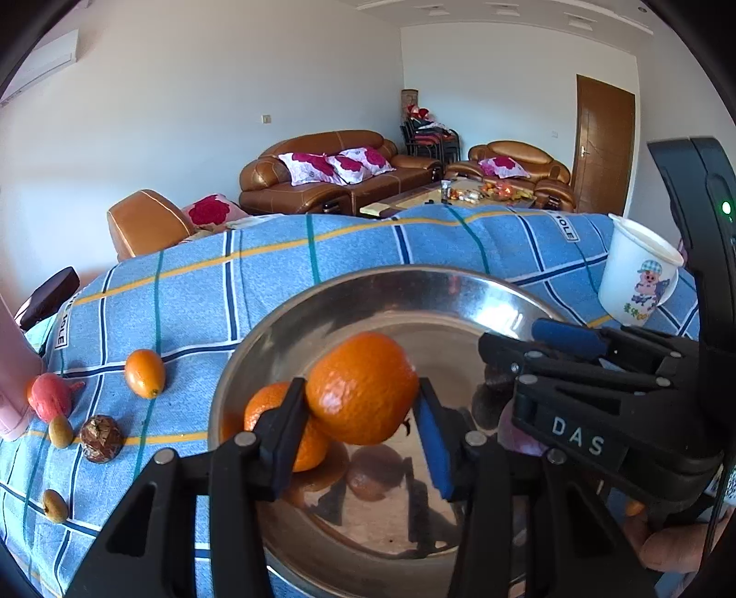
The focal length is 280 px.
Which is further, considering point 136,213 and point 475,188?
point 475,188

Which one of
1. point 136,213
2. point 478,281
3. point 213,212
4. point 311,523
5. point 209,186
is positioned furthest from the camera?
point 209,186

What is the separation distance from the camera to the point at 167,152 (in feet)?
5.15

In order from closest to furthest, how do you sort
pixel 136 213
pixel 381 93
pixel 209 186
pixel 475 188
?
pixel 136 213
pixel 475 188
pixel 209 186
pixel 381 93

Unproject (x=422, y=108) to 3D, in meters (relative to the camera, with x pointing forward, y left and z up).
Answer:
(3.187, -0.893, 2.954)

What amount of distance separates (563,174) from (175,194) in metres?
4.09

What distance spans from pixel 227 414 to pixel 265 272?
0.434 feet

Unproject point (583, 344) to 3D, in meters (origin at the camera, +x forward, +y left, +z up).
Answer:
(0.125, -0.131, -0.018)

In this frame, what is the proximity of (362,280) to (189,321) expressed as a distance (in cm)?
15.6

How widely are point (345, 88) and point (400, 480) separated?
3744 millimetres

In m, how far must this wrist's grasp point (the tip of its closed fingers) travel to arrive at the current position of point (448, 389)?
0.08

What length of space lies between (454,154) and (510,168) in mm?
1133

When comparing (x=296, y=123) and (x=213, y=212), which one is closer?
(x=213, y=212)

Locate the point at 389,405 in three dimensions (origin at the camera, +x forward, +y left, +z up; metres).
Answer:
(0.093, -0.010, -0.032)

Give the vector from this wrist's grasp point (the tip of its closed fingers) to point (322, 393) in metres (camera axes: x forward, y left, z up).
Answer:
(-0.036, 0.013, 0.007)

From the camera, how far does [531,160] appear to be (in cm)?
263.0

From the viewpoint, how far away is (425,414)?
0.09m

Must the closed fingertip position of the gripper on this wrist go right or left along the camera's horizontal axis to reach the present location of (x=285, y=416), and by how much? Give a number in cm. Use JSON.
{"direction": "left", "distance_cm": 2.4}

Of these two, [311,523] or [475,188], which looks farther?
[475,188]

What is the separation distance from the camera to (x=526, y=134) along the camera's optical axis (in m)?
2.70

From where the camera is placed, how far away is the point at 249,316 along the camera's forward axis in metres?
0.22

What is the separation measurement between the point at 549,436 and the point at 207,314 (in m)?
0.25

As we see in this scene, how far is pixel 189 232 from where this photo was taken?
3.015 feet

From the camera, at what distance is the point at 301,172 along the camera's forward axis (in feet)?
6.62

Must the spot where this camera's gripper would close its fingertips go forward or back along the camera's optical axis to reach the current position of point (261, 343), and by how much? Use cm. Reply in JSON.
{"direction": "forward", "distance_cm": 4.6}

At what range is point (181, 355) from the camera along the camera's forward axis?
7.89 inches

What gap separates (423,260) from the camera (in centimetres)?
23.9
